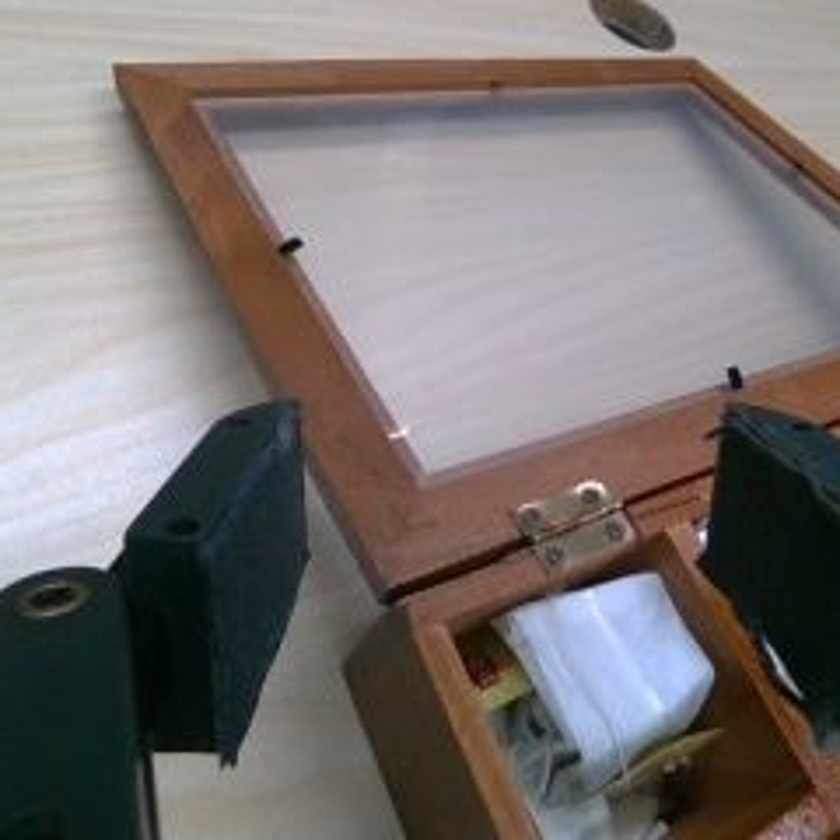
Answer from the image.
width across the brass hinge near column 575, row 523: 1.5 cm
